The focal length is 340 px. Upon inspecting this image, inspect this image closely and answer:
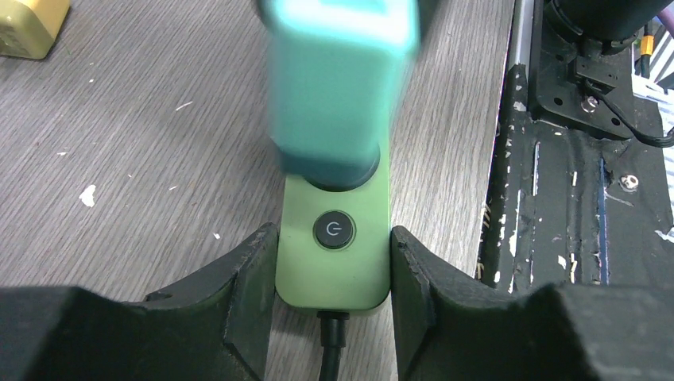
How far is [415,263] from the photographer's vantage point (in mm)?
99

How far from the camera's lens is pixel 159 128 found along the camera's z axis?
7.02 inches

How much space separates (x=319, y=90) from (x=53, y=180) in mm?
160

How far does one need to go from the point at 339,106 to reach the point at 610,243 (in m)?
0.201

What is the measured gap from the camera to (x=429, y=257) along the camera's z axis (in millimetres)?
104

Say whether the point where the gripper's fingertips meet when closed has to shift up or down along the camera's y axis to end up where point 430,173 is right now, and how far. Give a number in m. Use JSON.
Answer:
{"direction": "up", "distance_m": 0.029}

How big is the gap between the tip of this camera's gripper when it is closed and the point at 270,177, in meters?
0.050

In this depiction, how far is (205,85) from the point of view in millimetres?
193

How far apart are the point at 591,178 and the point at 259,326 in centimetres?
21.3

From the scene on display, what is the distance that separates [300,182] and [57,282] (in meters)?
0.112

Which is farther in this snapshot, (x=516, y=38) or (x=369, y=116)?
(x=516, y=38)

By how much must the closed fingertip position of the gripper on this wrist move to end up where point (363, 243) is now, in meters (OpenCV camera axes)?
(0.013, 0.002, -0.015)

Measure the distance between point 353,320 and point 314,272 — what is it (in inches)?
1.59

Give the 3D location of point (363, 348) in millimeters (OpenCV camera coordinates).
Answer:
(12, 69, 153)

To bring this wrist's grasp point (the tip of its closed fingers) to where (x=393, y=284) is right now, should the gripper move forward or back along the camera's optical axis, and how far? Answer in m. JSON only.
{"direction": "back", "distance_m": 0.030}

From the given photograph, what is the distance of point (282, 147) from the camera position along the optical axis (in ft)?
0.273

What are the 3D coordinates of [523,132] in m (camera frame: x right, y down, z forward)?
(0.118, -0.039, 0.216)

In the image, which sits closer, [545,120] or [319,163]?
[319,163]

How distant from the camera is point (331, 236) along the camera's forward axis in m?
0.134

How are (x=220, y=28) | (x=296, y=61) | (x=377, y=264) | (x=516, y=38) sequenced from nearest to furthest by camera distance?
(x=296, y=61) < (x=377, y=264) < (x=220, y=28) < (x=516, y=38)

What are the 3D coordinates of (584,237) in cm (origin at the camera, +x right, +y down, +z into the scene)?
(14.0, 2.5, 19.1)

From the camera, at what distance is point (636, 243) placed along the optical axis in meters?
0.193

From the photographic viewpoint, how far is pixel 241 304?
86 millimetres

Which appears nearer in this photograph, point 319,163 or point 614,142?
point 319,163

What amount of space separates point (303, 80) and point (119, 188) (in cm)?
13.9

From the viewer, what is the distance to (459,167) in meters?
0.198

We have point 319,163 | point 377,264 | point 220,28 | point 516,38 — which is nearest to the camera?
point 319,163
